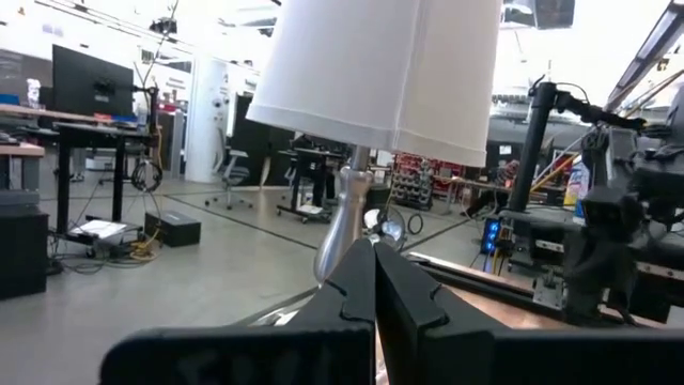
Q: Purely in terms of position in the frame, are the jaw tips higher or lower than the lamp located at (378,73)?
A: lower
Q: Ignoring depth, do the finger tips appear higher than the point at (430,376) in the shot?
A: yes
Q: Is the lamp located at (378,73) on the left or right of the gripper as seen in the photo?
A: right
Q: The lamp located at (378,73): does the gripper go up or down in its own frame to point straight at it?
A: up
